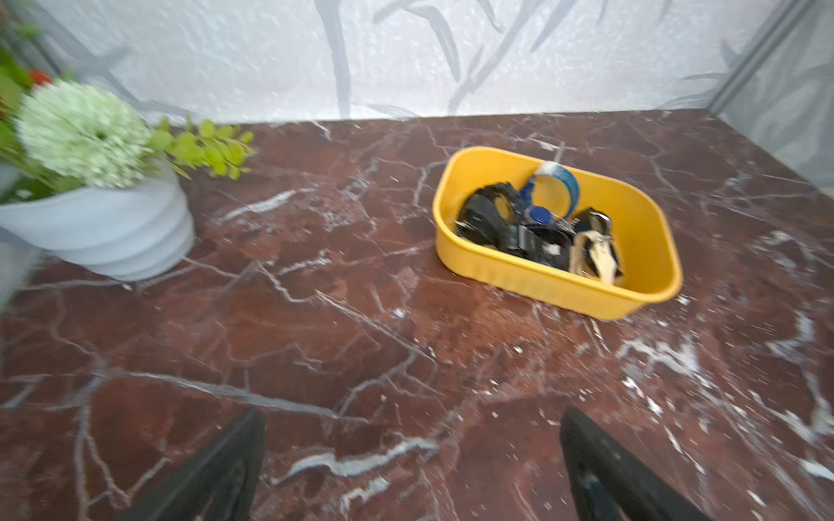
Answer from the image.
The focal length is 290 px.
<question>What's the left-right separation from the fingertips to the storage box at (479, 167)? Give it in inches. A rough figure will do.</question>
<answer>3 inches right</answer>
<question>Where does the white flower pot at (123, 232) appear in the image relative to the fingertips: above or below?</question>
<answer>Above</answer>
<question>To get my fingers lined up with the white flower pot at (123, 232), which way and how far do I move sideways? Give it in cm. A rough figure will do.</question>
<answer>25 centimetres left</answer>
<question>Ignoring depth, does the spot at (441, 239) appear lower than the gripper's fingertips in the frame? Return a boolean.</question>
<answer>False</answer>
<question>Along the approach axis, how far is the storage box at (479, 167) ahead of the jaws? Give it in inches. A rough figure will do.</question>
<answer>13 inches</answer>
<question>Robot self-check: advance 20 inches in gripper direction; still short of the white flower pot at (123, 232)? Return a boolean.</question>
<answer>False</answer>
